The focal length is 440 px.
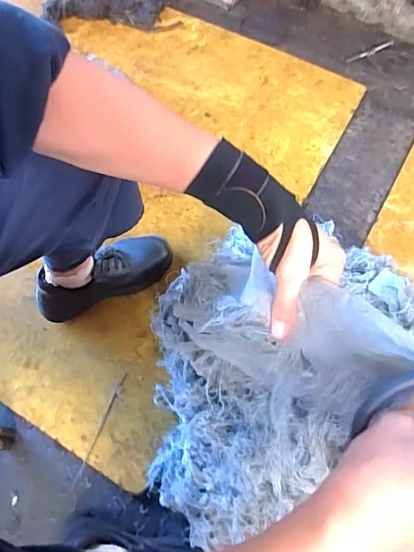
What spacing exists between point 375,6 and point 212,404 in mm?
1050

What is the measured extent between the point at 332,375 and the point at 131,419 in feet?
1.59

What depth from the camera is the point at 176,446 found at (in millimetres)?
721

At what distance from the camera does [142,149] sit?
12.92 inches

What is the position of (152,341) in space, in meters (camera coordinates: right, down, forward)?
(-0.103, 0.116, 0.813)

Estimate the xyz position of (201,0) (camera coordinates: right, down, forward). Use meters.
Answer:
(-0.016, -0.758, 1.138)

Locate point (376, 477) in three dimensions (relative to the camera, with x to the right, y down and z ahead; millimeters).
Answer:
(94, 110, 254)

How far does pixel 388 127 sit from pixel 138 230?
0.62m

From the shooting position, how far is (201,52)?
1.09 meters

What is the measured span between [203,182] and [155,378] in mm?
512

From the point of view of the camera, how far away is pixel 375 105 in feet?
3.32

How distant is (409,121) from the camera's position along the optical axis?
3.262 ft

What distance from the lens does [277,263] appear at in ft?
1.22

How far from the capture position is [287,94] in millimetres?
1026

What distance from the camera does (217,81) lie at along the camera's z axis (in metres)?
1.06

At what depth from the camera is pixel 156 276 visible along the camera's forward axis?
0.85 meters

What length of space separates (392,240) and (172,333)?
517 millimetres

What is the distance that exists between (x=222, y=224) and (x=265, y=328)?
1.680ft
